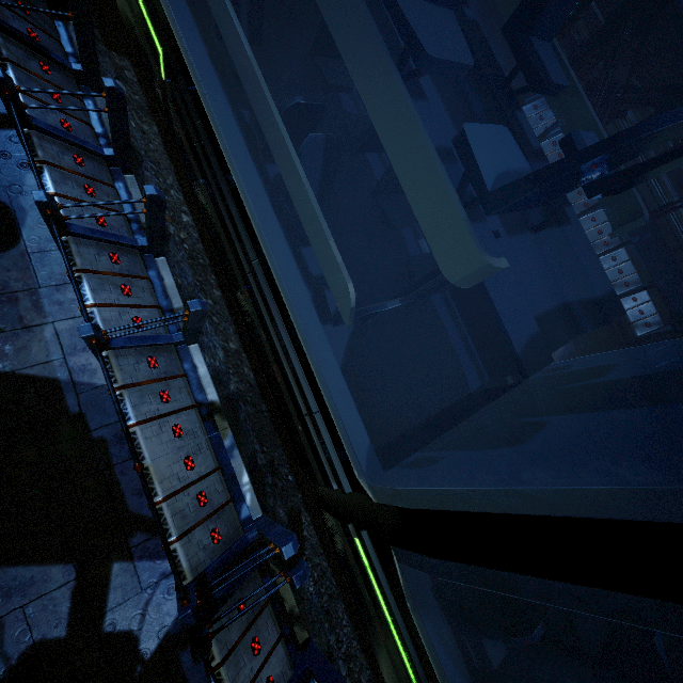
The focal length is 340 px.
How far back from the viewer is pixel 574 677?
12.5ft

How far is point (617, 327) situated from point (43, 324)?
12.0 meters

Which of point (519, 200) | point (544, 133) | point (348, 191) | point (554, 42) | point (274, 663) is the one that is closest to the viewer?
point (519, 200)

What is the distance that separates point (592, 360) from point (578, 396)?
1.13m

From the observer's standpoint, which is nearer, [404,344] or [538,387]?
[538,387]

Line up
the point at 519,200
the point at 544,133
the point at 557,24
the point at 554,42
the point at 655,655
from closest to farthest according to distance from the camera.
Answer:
the point at 519,200 → the point at 655,655 → the point at 557,24 → the point at 554,42 → the point at 544,133

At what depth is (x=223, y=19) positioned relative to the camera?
8.95 feet

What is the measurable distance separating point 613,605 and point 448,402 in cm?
267

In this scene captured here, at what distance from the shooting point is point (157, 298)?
4.05 metres

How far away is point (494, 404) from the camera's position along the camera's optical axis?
321 centimetres

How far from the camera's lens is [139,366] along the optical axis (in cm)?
339

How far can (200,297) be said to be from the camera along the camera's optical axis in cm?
502

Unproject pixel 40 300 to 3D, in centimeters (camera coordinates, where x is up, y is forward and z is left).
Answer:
(44, 367, 324)

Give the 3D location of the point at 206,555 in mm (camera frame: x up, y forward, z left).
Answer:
(-2007, 3203, 1266)

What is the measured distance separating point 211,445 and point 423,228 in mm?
3337

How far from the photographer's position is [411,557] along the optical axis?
231 centimetres

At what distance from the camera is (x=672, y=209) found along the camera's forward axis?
10.5 metres

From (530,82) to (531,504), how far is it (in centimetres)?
283

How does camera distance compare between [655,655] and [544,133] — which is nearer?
[655,655]

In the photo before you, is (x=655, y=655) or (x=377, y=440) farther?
(x=377, y=440)

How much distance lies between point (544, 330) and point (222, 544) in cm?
349

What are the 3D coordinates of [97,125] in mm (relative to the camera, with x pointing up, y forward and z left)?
(2719, 4297, 3068)

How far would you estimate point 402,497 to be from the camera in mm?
2197
